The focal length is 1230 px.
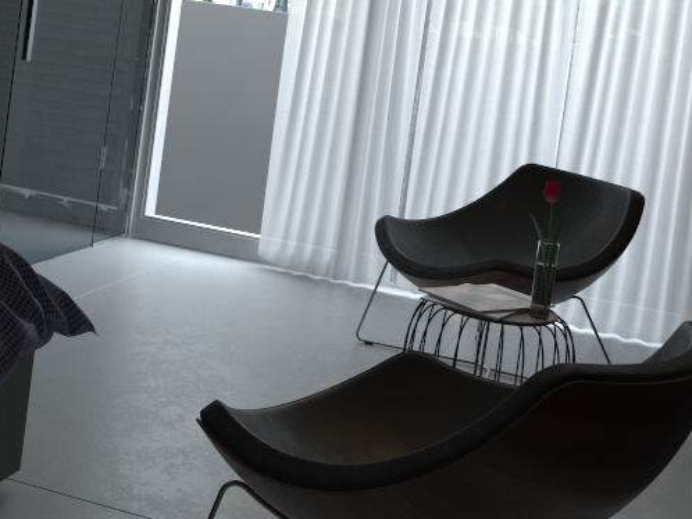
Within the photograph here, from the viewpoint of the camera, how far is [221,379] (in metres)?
3.82

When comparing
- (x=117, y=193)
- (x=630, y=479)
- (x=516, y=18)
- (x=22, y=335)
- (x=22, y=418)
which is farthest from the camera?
(x=117, y=193)

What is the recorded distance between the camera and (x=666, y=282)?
5049mm

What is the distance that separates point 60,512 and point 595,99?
3032mm

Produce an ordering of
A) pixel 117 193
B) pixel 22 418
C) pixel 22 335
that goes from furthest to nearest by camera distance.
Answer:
pixel 117 193 > pixel 22 418 > pixel 22 335

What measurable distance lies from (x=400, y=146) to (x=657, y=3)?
1.20m

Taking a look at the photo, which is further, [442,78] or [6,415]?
[442,78]

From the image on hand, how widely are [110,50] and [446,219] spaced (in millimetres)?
1658

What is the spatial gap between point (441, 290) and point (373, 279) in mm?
1987

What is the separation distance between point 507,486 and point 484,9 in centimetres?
344

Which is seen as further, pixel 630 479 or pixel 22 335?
pixel 22 335

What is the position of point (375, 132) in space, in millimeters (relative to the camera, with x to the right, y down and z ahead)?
(129, -539, 5229)

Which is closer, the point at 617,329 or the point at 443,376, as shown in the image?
the point at 443,376

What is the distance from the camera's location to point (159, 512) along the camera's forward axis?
282 centimetres

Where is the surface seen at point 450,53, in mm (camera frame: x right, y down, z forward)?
(444, -864, 5132)

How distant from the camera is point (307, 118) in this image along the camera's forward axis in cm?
530

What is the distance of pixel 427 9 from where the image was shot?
5.09 metres

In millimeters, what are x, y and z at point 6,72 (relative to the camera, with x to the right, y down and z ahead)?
(-1250, -679, 4413)

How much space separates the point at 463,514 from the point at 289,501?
0.94ft

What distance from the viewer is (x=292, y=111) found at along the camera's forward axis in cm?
528

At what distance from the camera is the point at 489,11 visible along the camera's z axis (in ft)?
16.6

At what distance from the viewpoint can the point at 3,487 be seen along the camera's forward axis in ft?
9.25

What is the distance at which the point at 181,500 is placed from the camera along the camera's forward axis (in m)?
2.91
